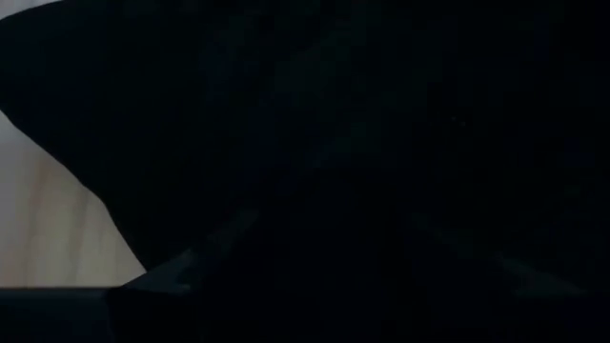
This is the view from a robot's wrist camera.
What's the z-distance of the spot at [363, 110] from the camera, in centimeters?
about 13.9 centimeters

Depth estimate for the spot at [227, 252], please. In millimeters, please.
about 74 millimeters

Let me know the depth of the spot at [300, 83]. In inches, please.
about 5.8 inches

